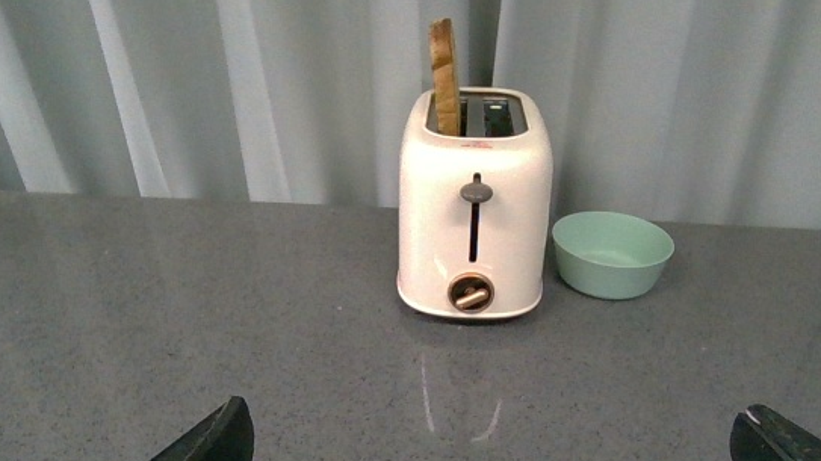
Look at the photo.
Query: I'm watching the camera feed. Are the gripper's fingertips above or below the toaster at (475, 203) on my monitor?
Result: below
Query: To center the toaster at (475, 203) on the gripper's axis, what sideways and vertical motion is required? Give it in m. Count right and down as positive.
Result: 0.024, 0.099
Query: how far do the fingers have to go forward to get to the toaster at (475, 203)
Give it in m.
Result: 0.355
